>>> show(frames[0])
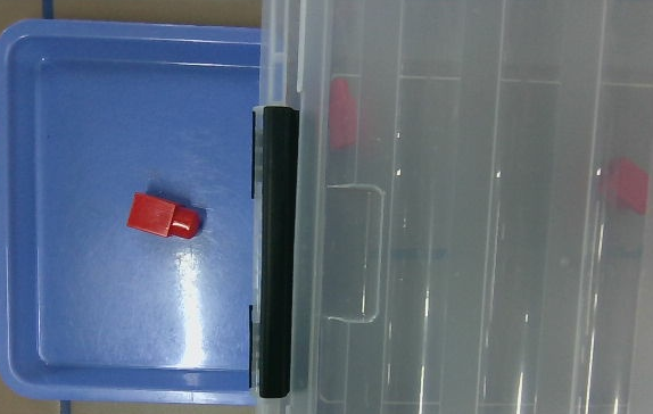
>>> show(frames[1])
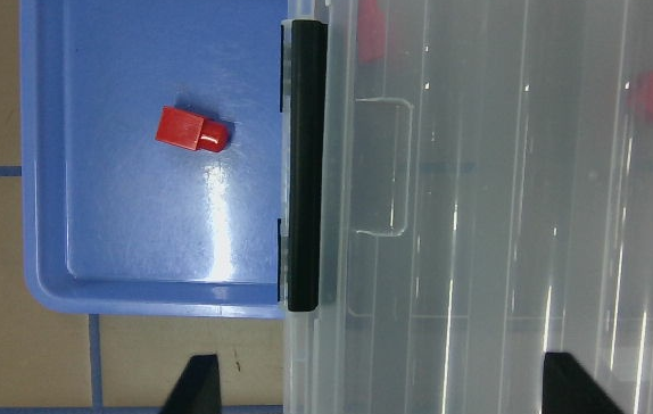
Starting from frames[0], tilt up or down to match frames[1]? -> down
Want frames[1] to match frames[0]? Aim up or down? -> up
